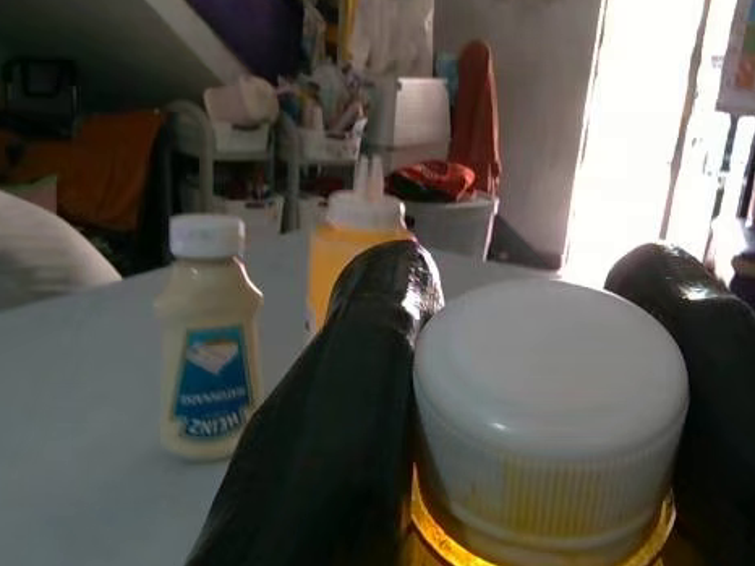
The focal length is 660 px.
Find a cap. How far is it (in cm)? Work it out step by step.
Pixel: (553, 383)
Endpoints: (420, 427), (681, 427)
Size in the image = 681 - 420 = 261 px
Physical size ≈ 2.5 cm
Distance from the camera = focal length × physical size / size in the image = 660 × 2.5 / 261 = 6.3 cm
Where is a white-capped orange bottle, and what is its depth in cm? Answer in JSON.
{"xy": [365, 218], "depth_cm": 32.9}
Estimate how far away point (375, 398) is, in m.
0.063
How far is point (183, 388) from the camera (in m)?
0.363
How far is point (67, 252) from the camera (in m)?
1.170
